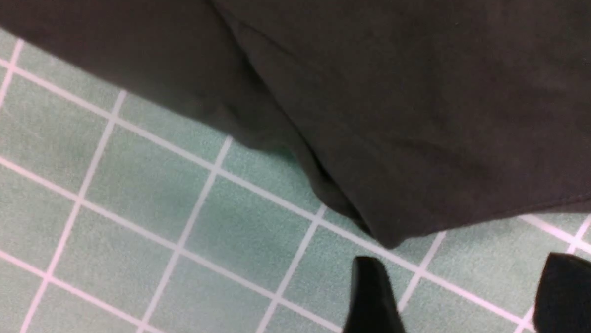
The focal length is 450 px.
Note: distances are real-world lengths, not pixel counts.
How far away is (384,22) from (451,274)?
0.105 metres

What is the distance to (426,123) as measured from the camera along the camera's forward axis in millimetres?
173

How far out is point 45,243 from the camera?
0.200 meters

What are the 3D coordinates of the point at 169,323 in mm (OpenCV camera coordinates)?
(-56, 69, 199)

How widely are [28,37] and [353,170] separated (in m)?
0.144

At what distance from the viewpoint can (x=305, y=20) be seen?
17.3cm

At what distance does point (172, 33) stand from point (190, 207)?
7.2 centimetres

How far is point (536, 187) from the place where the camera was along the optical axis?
0.167 metres

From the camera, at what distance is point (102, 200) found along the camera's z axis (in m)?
0.195

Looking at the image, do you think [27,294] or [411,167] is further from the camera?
[27,294]

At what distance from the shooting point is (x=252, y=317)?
196 millimetres

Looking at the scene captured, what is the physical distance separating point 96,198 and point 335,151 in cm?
10.6

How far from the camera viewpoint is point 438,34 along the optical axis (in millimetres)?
174

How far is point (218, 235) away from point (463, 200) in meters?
0.100

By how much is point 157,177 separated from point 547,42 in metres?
0.164

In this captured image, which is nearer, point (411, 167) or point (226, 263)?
point (411, 167)

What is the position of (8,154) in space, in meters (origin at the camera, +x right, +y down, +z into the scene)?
(-0.124, -0.005, 0.196)

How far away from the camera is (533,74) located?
0.566 feet

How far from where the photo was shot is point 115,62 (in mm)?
185

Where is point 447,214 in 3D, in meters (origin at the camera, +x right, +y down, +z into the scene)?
(0.057, 0.018, 0.167)
